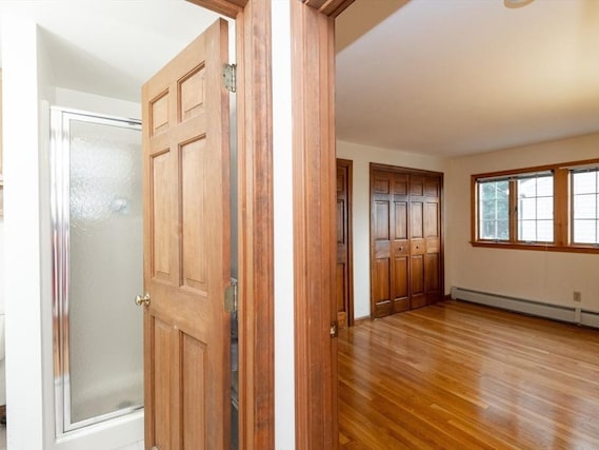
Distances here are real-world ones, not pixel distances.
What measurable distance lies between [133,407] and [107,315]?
1.93 feet

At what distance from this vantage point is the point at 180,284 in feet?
4.35

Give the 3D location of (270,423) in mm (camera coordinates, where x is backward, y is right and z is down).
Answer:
(-1094, -98, 662)

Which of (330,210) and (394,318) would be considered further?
(394,318)

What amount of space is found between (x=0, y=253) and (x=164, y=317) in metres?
1.53

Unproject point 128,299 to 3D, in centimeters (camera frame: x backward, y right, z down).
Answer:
(-222, -115, 50)

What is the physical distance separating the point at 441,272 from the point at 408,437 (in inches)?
139

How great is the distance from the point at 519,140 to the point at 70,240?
15.4 ft

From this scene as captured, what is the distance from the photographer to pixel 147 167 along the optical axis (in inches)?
60.9

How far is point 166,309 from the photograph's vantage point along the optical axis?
4.65ft

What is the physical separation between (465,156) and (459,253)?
1.51m

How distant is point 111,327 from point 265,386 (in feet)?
5.09

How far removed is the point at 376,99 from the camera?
8.69ft

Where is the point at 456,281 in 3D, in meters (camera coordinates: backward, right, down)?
(-5.19, 2.51, 0.91)

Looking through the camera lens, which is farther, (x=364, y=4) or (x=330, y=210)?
(x=364, y=4)

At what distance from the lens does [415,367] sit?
2838 mm

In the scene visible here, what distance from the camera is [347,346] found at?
336 cm

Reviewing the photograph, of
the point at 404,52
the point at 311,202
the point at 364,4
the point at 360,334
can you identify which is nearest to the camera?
the point at 311,202

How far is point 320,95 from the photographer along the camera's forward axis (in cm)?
102

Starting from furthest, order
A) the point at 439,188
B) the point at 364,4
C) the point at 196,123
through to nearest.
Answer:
the point at 439,188
the point at 364,4
the point at 196,123

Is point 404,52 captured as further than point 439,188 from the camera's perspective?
No

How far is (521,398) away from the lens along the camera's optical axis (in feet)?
7.62

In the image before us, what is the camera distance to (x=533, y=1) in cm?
147
